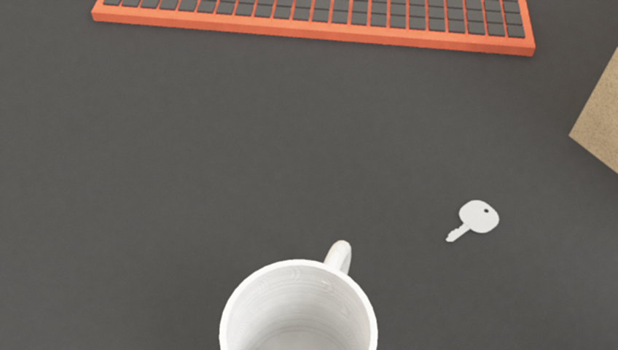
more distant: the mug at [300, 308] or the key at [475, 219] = the key
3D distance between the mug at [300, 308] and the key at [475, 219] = 16.4 centimeters
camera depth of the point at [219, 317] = 39.2 centimeters
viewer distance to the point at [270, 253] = 42.4 centimeters
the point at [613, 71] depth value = 43.7 centimeters
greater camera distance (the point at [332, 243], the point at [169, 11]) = the point at [169, 11]
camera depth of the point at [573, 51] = 57.0 centimeters
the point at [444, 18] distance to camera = 57.2 centimeters
